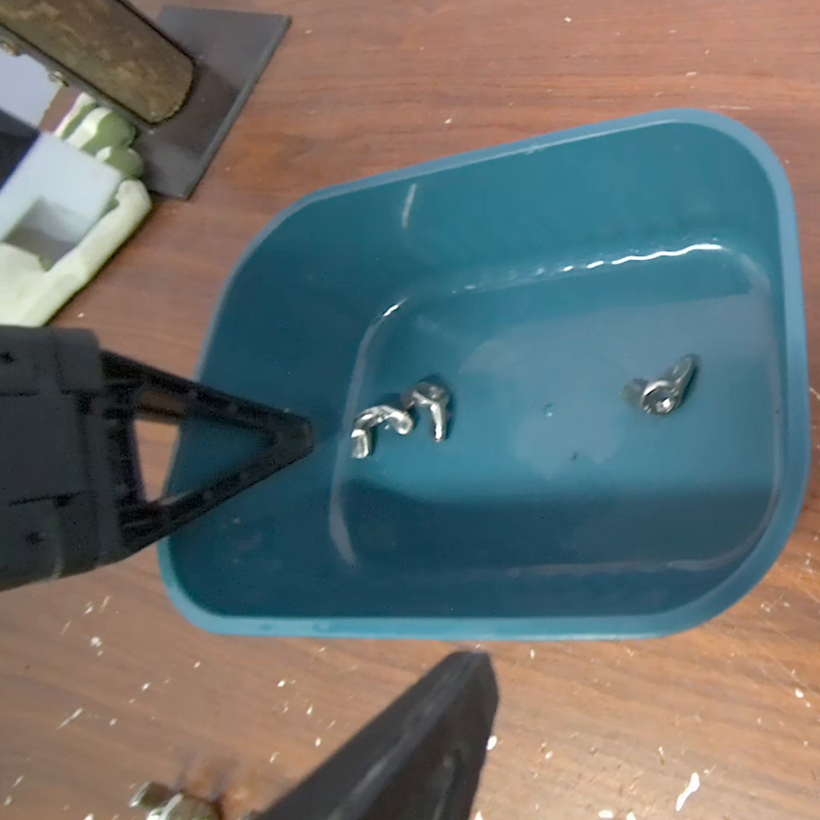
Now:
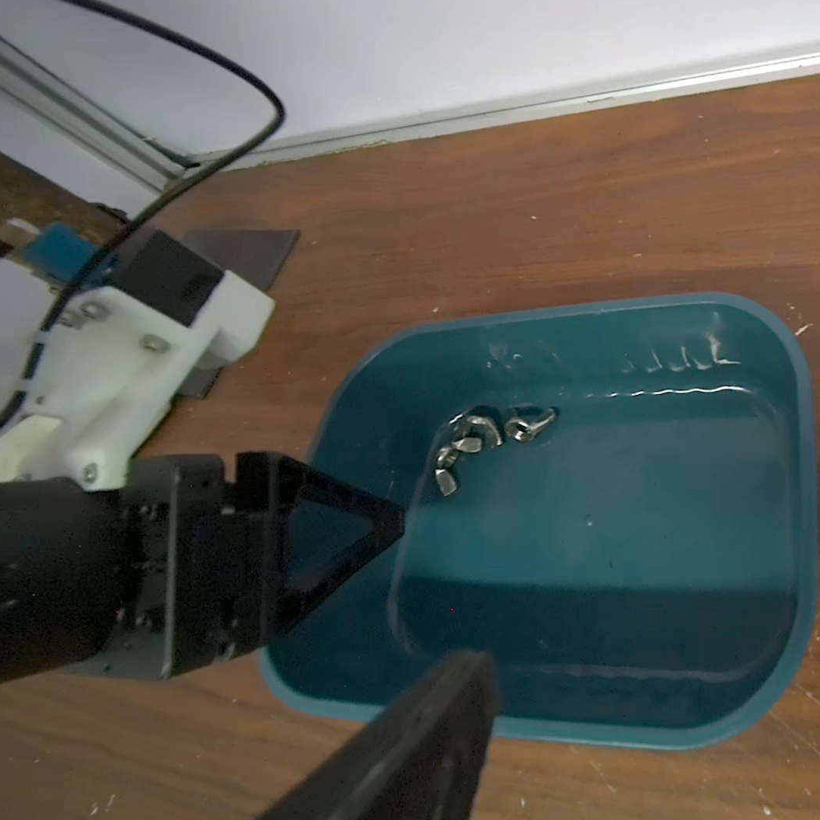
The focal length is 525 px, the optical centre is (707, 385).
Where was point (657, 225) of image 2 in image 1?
[717, 39]
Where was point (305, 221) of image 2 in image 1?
[298, 6]
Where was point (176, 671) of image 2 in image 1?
moved
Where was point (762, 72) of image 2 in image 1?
out of view
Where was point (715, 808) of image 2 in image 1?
[740, 684]
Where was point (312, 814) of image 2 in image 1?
on the gripper
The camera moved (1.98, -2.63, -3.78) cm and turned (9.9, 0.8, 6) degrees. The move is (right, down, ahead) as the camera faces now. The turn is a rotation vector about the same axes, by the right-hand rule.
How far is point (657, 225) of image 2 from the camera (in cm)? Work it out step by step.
Same point in image 1: (717, 39)
Lens distortion: small, but non-square pixels can throw off triangulation
Estimated depth ≈ 36.9 cm
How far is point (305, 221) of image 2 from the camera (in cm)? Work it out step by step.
Same point in image 1: (298, 6)
Lens distortion: small, but non-square pixels can throw off triangulation
Estimated depth ≈ 48.3 cm
